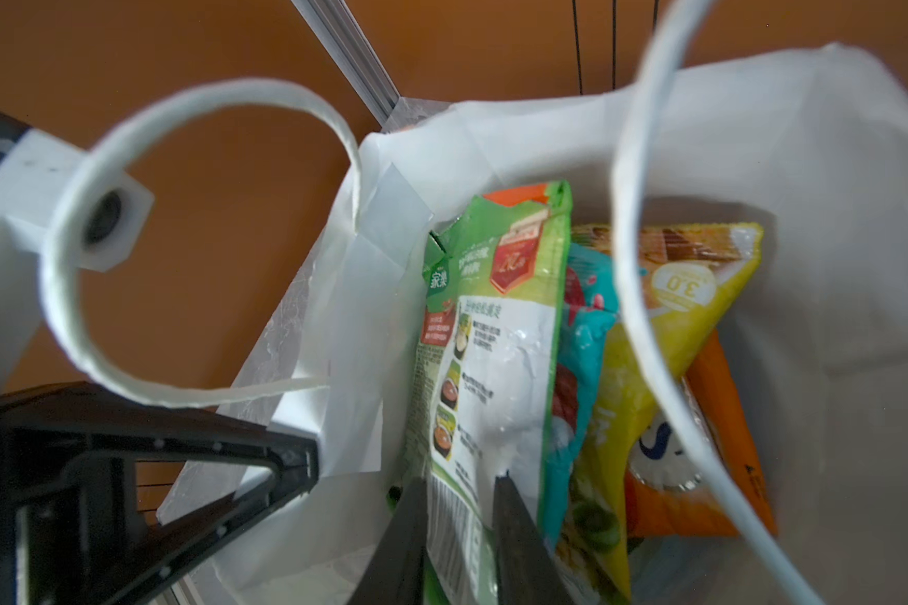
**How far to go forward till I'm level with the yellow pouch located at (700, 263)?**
Roughly 54mm.

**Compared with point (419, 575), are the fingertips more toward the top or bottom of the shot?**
Top.

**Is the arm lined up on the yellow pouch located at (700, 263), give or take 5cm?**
No

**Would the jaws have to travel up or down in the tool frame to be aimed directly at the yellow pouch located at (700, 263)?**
Up.

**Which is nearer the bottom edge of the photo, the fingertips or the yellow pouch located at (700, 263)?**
The fingertips.

